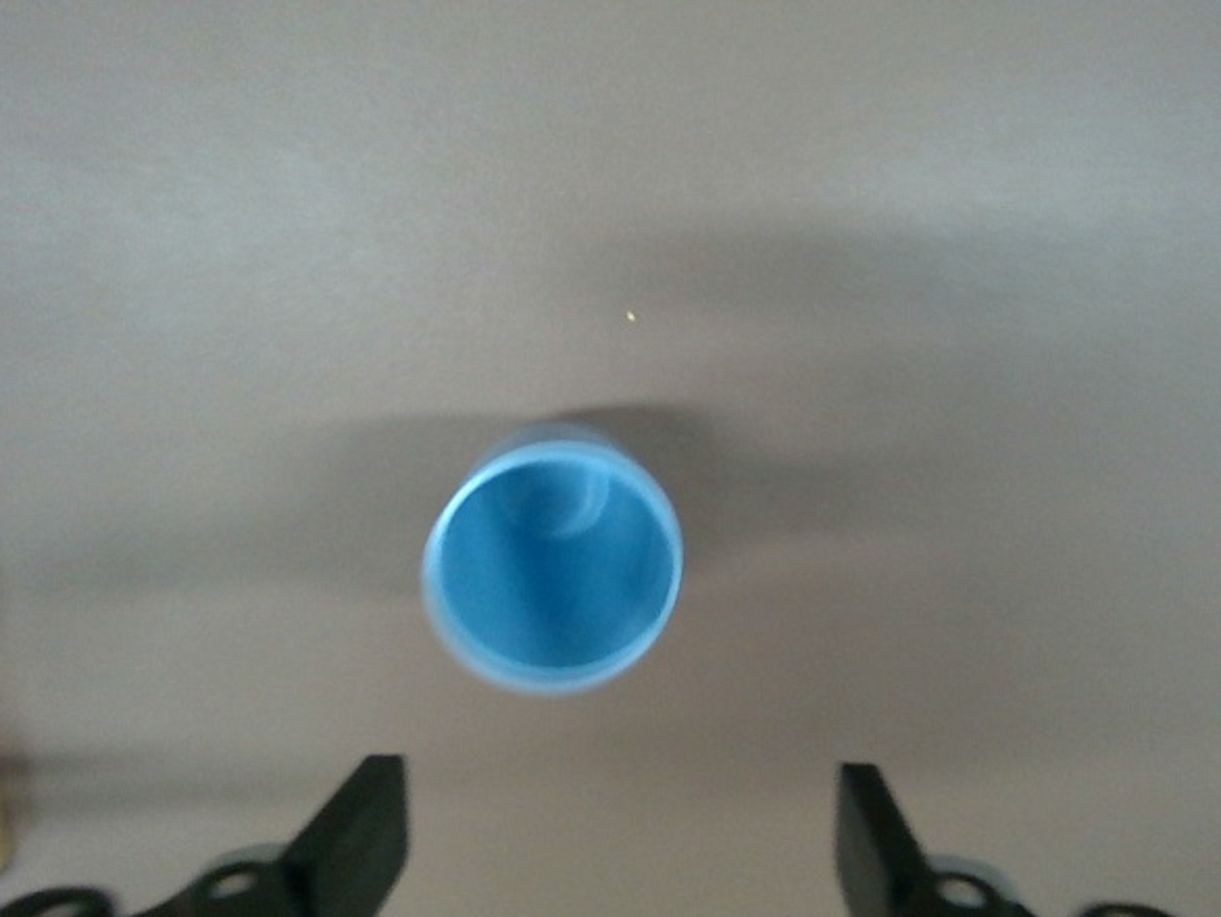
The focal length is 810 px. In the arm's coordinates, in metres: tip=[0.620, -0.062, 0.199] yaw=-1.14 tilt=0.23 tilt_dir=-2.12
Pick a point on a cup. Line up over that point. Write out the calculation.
Cup: pixel (553, 557)
Going straight down, the gripper lands at: (590, 533)
Error right in the image ≈ -0.016 m
Error up in the image ≈ -0.009 m
Image right, in the arm's axes = (cos(yaw), sin(yaw)) = (cos(-1.14), sin(-1.14)) = (0.418, -0.909)
Image up, in the arm's axes = (-sin(yaw), cos(yaw)) = (0.909, 0.418)
Move = error right · image right + error up · image up = -0.016 · (0.418, -0.909) + (-0.009) · (0.909, 0.418) = (-0.015, 0.011) m
Goal = tip + move = (0.620, -0.062) + (-0.015, 0.011) = (0.605, -0.051) m
Length of the move = √((-0.015)² + 0.011²) = 0.019 m
Already lined up (within 0.02 m)? 0.019 < 0.02, so yes
